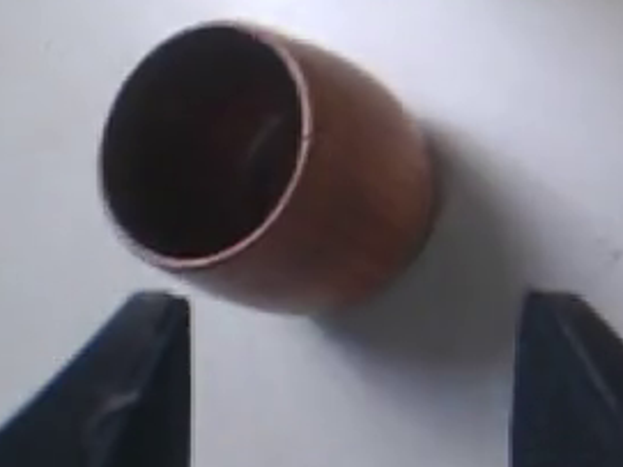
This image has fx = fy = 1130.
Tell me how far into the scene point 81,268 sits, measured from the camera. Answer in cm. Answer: 40 centimeters
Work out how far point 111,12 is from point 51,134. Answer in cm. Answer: 5 centimeters
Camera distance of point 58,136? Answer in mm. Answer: 422 millimeters
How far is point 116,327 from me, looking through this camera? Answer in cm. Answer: 11 centimeters
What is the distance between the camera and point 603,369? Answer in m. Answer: 0.10 meters
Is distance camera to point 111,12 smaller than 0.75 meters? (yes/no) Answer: yes
